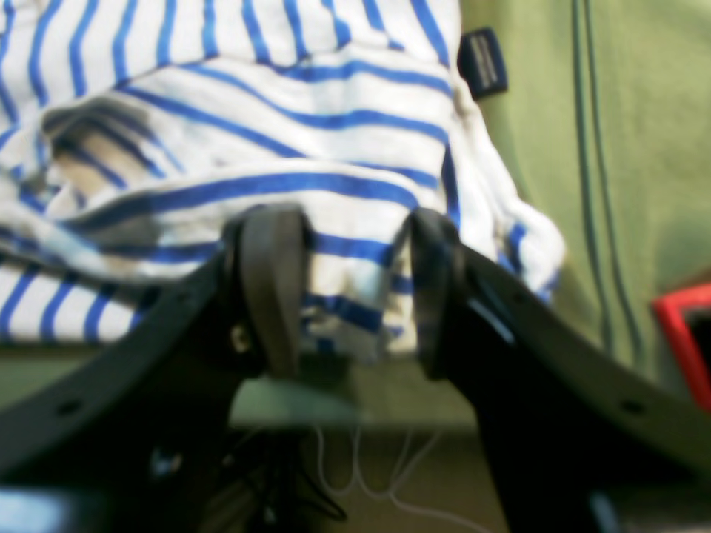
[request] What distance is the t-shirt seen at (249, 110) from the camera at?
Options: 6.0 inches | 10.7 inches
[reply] 6.0 inches
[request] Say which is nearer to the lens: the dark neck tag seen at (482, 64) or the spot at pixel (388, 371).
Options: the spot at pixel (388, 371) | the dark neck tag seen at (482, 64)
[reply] the spot at pixel (388, 371)
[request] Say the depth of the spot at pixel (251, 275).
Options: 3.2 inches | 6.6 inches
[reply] 3.2 inches
